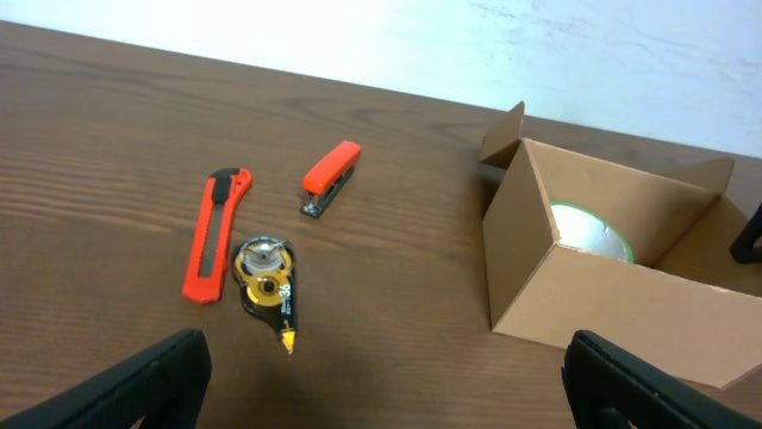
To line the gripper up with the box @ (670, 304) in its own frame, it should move 18 cm to the right and 9 cm down.
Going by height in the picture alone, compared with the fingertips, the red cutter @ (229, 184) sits higher.
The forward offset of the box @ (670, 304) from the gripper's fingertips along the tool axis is 12 cm.
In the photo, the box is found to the right of the gripper.
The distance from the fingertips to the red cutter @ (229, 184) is 29 cm.
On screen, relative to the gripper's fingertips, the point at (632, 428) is lower.
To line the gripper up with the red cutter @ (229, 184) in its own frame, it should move 14 cm to the left and 5 cm down.
